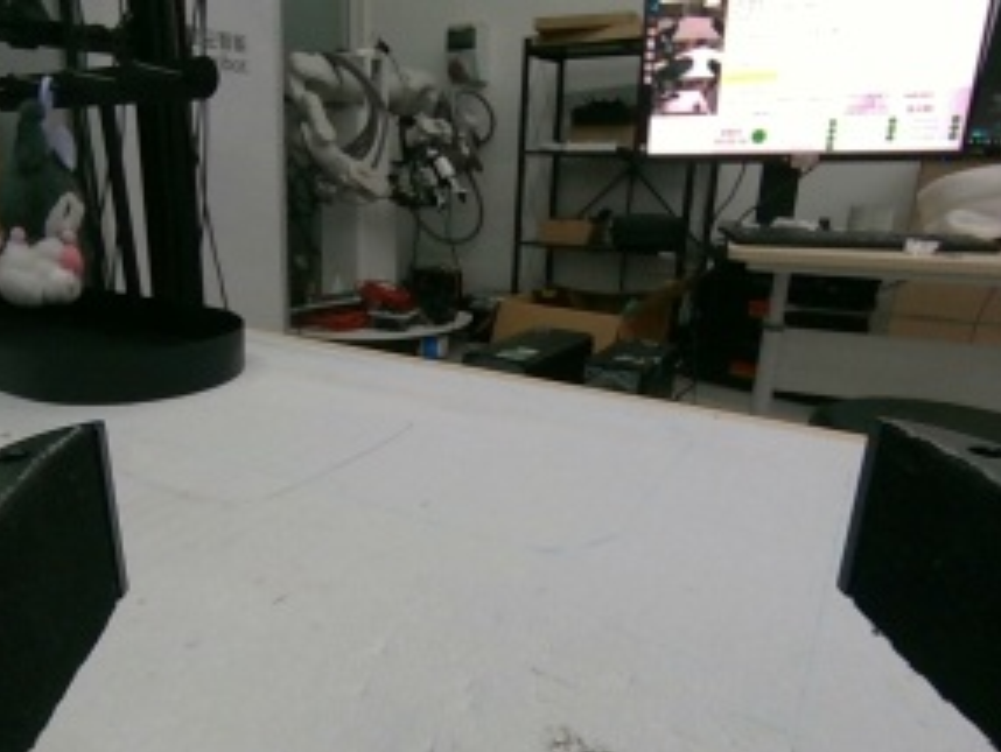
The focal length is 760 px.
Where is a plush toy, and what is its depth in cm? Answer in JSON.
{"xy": [36, 267], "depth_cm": 54.3}
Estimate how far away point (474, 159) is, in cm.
321.2
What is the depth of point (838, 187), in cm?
268.4
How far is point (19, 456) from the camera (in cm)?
7.5
